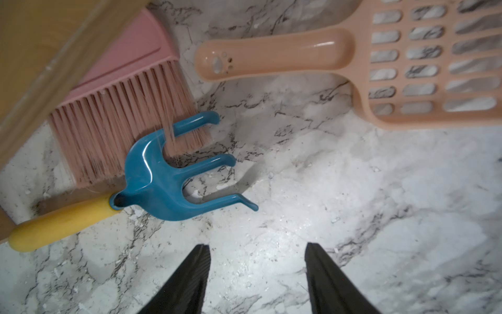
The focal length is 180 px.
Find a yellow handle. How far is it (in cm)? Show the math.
Pixel: (51, 227)
Opposite edges: (58, 209), (68, 235)
Apparent size = √((68 - 58)² + (235 - 209)²) = 28 px
Real size ≈ 2.2 cm
Distance from the camera = focal length · real size / apparent size = 180 · 2.2 / 28 = 14.1 cm
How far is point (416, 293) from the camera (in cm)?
14.4
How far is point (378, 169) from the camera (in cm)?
13.0
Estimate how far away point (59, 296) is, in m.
0.185
